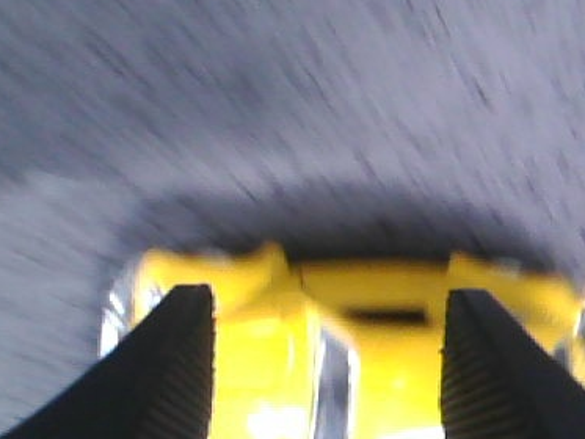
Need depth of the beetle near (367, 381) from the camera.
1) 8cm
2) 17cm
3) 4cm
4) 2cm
2) 17cm
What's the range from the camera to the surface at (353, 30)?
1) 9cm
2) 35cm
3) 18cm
3) 18cm
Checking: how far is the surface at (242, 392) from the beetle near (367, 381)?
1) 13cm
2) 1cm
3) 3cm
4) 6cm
4) 6cm
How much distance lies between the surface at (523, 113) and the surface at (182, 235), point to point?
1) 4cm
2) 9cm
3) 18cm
2) 9cm
